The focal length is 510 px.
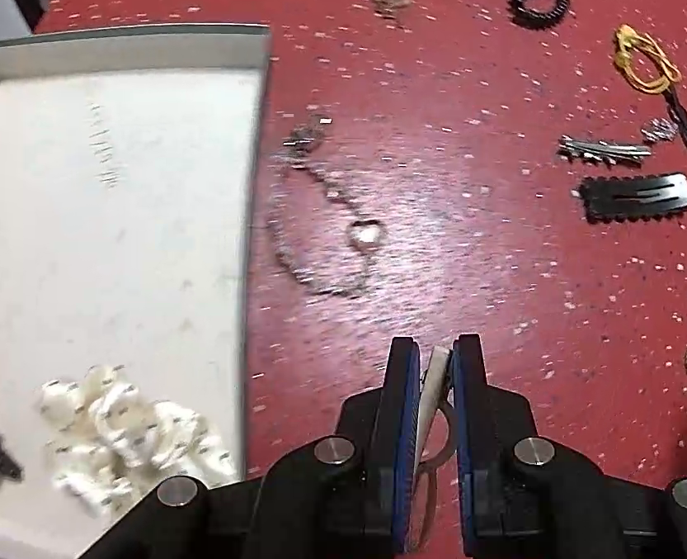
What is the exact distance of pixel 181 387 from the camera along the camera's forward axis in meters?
0.238

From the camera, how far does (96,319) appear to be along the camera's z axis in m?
0.244

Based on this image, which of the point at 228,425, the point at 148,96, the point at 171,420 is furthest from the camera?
the point at 148,96

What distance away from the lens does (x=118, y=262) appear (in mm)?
252

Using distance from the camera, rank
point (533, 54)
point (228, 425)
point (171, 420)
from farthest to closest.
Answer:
point (533, 54)
point (228, 425)
point (171, 420)

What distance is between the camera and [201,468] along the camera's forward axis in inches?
8.37

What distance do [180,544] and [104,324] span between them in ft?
0.671

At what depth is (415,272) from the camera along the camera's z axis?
0.859 ft

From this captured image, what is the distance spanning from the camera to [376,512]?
0.076 m

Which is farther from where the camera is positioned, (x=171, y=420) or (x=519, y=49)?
(x=519, y=49)

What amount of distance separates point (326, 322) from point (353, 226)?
53mm

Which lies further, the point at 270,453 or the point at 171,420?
the point at 270,453

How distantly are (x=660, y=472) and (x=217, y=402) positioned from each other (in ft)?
0.791

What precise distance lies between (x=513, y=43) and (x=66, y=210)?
30.5 centimetres

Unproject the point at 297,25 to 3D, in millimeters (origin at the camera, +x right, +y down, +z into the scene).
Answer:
(-35, -163, 302)

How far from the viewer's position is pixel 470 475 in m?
0.079

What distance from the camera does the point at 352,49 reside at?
29.9 cm

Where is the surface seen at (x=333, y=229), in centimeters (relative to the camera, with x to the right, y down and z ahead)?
(-0.5, -2.6, 26.6)

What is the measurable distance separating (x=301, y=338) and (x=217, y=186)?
0.092 meters

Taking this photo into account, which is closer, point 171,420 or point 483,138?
point 171,420

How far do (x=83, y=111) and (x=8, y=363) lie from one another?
0.154 metres

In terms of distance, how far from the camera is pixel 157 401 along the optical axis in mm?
218

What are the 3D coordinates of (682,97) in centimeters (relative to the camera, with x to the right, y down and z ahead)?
(25.5, -13.6, 30.6)
